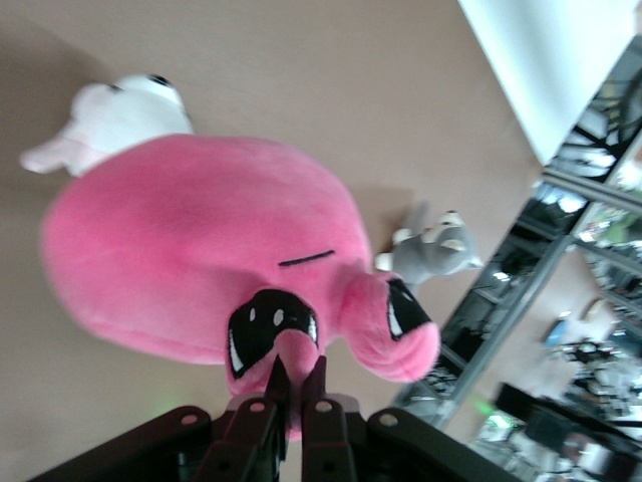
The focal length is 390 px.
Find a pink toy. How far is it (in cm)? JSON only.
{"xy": [197, 250], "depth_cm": 18.3}
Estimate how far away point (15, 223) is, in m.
0.439
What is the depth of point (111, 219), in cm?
17.9
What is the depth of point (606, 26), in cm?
102.0
